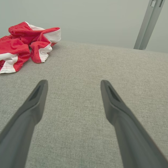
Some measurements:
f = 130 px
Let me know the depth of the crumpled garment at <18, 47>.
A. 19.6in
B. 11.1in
B. 11.1in
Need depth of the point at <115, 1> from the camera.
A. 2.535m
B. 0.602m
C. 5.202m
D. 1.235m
B. 0.602m
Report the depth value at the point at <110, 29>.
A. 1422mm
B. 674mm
B. 674mm
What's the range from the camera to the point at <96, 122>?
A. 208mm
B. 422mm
A. 208mm
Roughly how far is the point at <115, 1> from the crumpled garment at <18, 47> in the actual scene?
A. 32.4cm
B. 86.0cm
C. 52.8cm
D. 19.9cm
C. 52.8cm
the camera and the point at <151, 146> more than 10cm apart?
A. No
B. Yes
A. No
